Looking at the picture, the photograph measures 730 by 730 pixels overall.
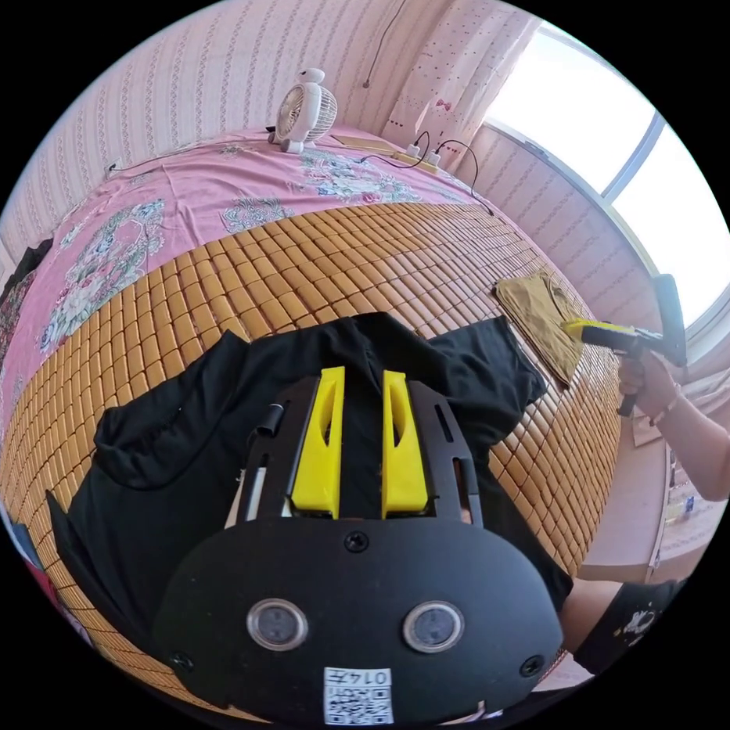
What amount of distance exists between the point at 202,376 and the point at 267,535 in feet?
0.69

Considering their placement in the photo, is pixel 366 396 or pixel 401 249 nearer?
pixel 366 396

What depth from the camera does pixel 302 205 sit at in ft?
1.20

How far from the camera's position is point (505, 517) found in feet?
0.65

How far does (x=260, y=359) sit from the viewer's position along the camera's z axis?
21.8cm

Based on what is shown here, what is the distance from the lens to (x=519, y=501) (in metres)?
0.22

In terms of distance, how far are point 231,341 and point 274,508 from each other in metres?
0.21

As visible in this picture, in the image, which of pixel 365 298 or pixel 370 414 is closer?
pixel 370 414

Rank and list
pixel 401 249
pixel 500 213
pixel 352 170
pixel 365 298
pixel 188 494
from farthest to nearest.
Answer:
pixel 500 213 → pixel 352 170 → pixel 401 249 → pixel 365 298 → pixel 188 494

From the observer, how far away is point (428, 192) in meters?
0.57

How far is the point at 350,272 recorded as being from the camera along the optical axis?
1.005 feet

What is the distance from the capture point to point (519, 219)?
1059 mm

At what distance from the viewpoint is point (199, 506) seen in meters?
0.14

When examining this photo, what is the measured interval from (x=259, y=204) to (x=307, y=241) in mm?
170

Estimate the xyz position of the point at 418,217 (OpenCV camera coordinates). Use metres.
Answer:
(0.128, -0.353, 0.452)

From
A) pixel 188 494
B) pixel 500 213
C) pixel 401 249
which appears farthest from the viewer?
pixel 500 213

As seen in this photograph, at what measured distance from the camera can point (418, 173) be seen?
0.67 metres

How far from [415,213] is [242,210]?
15.20 inches

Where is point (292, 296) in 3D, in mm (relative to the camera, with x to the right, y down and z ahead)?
(-92, -86, 264)

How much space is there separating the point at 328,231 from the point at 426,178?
65.8cm

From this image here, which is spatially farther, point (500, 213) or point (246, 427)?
point (500, 213)

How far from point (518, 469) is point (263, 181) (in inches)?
29.52

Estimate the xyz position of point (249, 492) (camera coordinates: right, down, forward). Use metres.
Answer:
(-0.038, 0.042, 0.060)
